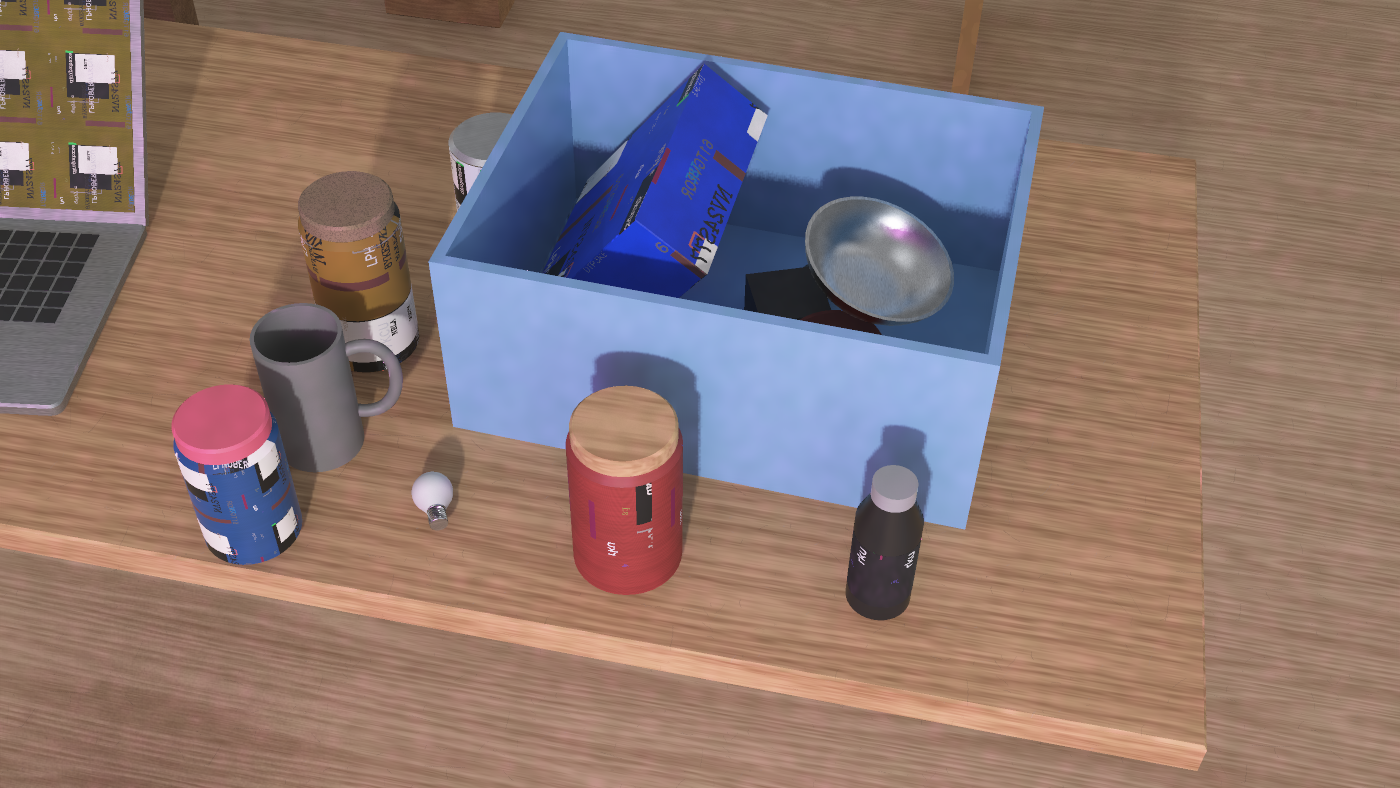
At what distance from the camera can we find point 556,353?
3.672ft

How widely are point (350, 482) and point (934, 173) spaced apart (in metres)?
0.533

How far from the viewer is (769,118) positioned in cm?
128.6

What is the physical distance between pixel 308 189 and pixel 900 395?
1.545 ft

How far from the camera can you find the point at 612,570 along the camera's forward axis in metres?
1.072

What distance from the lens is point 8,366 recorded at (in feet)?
4.037

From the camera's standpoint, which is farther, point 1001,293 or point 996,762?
point 996,762

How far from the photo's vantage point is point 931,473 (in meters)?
1.110

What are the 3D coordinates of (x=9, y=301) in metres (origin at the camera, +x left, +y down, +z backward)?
(0.571, -0.076, -1.282)

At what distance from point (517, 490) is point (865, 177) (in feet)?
1.316

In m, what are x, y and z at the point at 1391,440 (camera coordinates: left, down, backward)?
(-0.993, 0.067, -2.228)

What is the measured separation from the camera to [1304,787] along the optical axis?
6.026 ft

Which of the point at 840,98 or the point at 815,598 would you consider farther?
the point at 840,98

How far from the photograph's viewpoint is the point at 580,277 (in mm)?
1158

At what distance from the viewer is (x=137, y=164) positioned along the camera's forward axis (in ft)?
4.410

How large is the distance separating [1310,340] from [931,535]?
4.795ft
